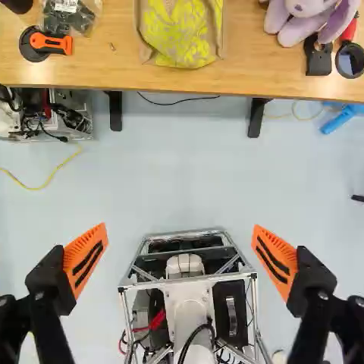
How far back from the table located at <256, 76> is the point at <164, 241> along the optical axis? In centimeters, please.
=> The point at <164, 241> is farther by 61.5 centimetres.
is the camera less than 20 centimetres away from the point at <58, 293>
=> Yes.
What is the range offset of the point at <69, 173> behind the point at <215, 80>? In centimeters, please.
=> 71.0 centimetres, approximately.
